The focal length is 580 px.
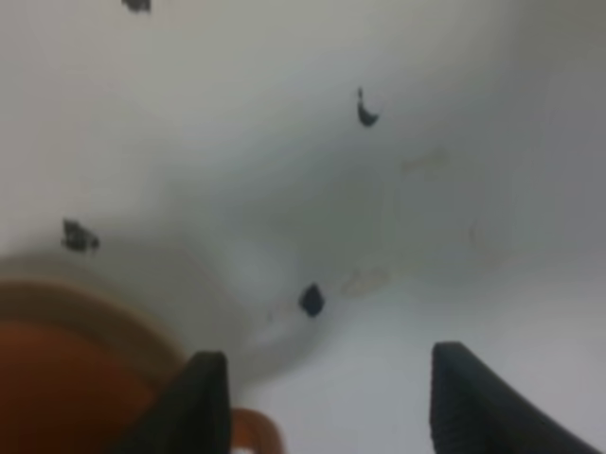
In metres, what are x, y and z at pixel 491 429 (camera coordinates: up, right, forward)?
(-0.031, 0.029, 0.090)

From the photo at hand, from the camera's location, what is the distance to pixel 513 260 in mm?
179

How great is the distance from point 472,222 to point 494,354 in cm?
4.2

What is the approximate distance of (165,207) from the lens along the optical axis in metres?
0.169

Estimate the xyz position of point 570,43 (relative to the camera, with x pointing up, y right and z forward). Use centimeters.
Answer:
(5.6, 8.1, 17.7)

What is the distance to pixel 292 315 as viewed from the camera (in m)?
0.175

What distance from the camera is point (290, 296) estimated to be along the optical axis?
0.571ft

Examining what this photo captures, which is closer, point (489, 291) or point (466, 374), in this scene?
point (466, 374)

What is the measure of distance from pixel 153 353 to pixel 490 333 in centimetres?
10.3

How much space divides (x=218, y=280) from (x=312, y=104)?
0.059 meters

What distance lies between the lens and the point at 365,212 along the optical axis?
0.174m

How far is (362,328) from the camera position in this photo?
17.7 cm

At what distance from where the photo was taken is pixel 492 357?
0.181m

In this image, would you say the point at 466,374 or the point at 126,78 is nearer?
the point at 466,374

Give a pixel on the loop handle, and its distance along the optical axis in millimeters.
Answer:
(254, 430), 174 millimeters

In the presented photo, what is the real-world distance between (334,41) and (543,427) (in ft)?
0.401

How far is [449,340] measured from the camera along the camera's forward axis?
17.9cm

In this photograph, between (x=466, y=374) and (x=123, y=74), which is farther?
(x=123, y=74)
